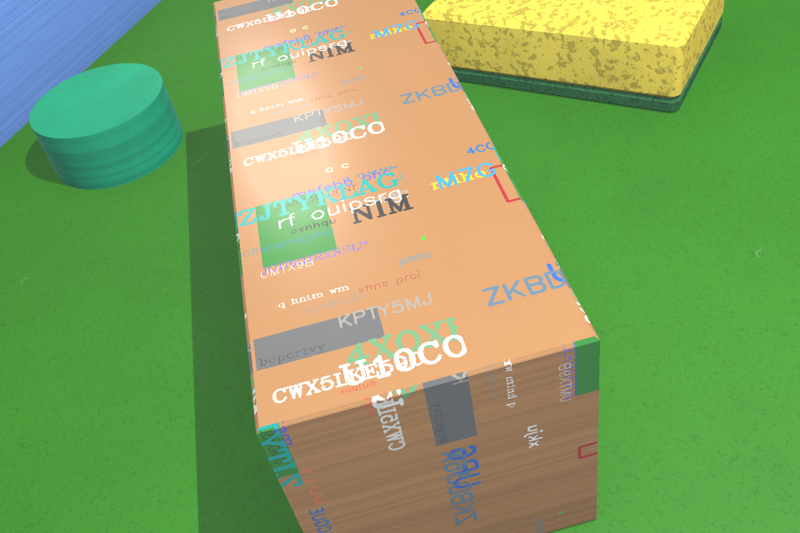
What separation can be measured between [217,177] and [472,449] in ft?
0.678

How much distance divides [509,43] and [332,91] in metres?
0.126

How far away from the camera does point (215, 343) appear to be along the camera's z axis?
27.2cm

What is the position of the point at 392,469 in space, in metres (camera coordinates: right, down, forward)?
(-0.002, 0.043, 0.172)

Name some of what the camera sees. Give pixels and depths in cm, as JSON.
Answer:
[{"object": "sponge", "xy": [580, 46], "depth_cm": 32.4}]

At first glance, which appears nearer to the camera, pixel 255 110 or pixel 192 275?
pixel 255 110

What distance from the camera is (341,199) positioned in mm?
202

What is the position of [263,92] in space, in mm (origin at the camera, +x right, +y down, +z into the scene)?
(-41, -53, 246)

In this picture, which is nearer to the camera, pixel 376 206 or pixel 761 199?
pixel 376 206

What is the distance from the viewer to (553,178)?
0.307m

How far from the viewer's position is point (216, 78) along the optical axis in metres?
0.404

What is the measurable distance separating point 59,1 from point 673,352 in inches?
13.59

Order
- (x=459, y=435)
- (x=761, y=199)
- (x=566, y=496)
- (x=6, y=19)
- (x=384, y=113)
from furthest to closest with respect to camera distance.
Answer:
(x=6, y=19) → (x=761, y=199) → (x=384, y=113) → (x=566, y=496) → (x=459, y=435)

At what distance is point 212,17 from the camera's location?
0.457m

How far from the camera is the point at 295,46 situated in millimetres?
265

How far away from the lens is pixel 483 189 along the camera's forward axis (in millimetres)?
196

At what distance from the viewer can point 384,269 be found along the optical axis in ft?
0.596

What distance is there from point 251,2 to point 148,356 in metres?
0.131
